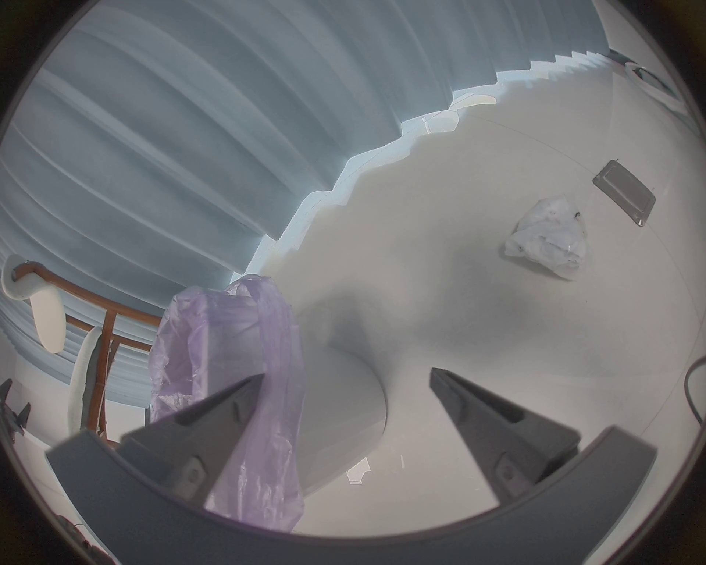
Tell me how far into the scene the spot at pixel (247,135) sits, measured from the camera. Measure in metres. Looks like 0.36 m.
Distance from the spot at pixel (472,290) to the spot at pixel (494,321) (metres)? 0.05 m or so.
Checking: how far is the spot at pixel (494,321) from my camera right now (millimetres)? Looks like 205 mm.
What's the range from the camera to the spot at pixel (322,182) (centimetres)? It's about 48 cm away.
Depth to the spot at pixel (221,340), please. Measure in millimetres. The camera is 91 mm from the spot at pixel (221,340).
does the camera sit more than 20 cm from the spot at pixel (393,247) Yes.
